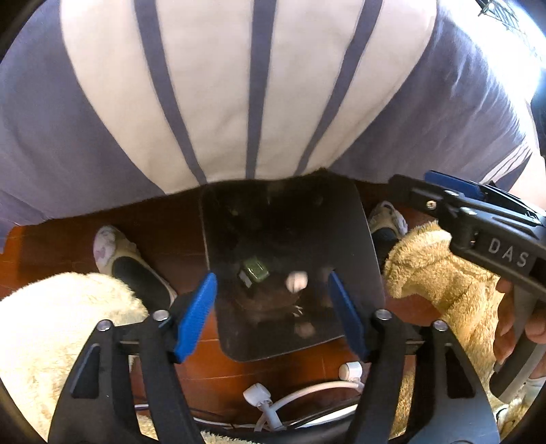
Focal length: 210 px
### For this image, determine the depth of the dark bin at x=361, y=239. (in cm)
Its depth is about 23.4 centimeters.

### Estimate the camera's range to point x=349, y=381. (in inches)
Roughly 13.2 inches.

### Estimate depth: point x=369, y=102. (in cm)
It's roughly 12.0 centimeters from the lens.

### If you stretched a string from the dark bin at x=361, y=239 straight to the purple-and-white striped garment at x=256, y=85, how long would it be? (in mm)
Roughly 201 millimeters in a straight line.

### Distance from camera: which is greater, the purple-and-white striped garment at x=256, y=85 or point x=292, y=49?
The purple-and-white striped garment at x=256, y=85 is farther.

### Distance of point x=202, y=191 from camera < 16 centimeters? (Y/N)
N

